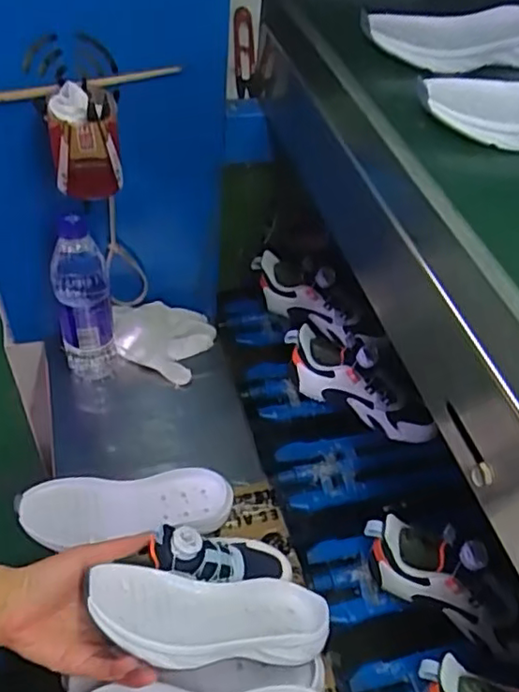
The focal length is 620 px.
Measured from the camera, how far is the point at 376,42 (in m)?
0.612

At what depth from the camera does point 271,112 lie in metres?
0.695

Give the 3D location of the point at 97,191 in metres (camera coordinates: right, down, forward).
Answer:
(-0.161, -0.153, 0.632)

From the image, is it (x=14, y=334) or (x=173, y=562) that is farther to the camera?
(x=14, y=334)

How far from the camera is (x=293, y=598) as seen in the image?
1.860 ft

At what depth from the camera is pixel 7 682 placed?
110.6 cm

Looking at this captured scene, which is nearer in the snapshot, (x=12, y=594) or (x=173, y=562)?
(x=12, y=594)

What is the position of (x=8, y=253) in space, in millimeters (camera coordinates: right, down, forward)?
(-308, -112, 775)

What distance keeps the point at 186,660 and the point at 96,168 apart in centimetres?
45.3

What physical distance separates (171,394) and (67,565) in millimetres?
311

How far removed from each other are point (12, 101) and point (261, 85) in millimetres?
264

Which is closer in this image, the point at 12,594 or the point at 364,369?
the point at 12,594

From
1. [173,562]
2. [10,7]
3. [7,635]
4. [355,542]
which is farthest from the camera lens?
[10,7]

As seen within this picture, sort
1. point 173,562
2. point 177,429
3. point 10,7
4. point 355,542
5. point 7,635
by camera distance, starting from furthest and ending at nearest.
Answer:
point 10,7, point 177,429, point 355,542, point 173,562, point 7,635

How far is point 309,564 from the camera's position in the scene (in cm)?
68.6

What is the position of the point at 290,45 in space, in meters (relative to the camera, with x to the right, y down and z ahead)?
(0.035, -0.330, 0.703)

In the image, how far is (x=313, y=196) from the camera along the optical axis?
82.3cm

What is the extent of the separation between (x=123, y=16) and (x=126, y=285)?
0.458 m

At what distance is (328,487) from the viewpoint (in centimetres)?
75.7

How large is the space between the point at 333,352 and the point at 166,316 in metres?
0.225

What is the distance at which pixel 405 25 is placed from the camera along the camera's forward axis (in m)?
0.631

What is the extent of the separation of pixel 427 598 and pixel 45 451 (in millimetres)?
618

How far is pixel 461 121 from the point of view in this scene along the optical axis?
0.538 meters
